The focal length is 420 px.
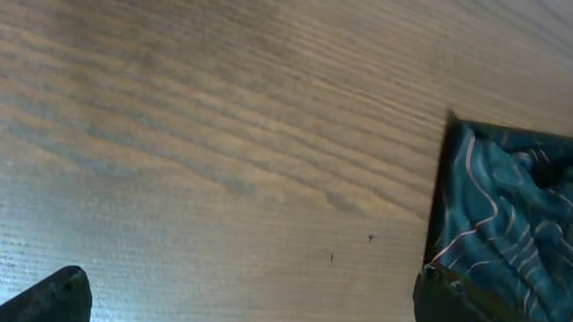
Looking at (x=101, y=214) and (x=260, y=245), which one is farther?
(x=260, y=245)

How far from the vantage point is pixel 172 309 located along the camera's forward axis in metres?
0.263

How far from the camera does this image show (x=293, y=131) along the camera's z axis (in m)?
0.297

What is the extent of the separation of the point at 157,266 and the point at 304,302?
115 millimetres

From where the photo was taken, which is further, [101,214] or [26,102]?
[101,214]

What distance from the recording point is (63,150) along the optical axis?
22.5 centimetres

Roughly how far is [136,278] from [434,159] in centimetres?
25.7

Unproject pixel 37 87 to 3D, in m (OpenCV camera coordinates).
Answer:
(-0.138, -0.041, 0.216)

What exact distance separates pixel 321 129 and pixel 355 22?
8.8 centimetres

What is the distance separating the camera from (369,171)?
0.332m

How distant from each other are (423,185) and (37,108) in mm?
295

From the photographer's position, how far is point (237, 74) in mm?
273

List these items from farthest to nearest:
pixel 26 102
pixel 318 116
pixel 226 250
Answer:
pixel 318 116
pixel 226 250
pixel 26 102

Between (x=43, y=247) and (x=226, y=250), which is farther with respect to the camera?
(x=226, y=250)

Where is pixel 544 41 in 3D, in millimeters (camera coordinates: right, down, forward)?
(259, -121, 429)

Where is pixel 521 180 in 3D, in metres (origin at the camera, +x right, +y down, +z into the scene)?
(0.219, 0.017, 0.405)

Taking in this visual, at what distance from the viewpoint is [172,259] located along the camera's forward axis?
0.855 ft

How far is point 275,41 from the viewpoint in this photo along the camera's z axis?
0.935 ft

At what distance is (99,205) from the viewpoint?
23.7 cm

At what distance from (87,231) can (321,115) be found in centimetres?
17.6

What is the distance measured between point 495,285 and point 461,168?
0.396 ft

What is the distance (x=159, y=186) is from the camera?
25.4 centimetres

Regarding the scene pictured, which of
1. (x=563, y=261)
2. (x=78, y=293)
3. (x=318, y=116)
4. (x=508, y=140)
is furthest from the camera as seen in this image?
(x=563, y=261)
